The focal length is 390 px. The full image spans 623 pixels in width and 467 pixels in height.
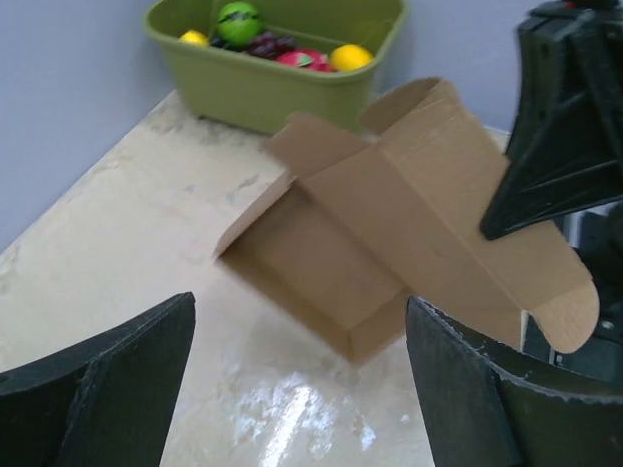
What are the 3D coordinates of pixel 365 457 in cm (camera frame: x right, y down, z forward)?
(5.7, 23.8, 40.6)

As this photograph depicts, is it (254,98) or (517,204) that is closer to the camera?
(517,204)

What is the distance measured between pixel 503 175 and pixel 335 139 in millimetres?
102

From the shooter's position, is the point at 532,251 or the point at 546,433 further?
the point at 532,251

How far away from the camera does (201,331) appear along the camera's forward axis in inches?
19.21

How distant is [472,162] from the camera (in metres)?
0.23

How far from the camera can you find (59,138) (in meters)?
0.59

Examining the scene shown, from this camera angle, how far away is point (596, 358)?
45.5 centimetres

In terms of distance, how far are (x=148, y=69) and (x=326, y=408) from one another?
63.7 cm

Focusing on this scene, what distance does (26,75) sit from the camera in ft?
1.71

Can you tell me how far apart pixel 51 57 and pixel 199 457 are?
1.809 ft

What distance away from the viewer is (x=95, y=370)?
0.267ft

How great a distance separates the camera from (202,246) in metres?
0.56

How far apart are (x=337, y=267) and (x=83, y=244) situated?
0.41 m

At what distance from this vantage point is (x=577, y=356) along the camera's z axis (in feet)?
1.50

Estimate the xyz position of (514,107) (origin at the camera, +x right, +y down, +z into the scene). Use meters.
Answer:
(0.369, -0.229, 0.698)

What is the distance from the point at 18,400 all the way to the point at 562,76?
0.23m

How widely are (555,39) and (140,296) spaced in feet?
1.67

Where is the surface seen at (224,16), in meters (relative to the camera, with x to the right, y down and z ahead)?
(-0.159, -0.398, 0.717)

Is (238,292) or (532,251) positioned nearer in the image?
(532,251)

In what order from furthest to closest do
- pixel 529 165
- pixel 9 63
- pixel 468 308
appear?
pixel 9 63 > pixel 468 308 > pixel 529 165

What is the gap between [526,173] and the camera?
0.21m

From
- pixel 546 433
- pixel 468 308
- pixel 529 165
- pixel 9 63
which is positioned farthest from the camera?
pixel 9 63
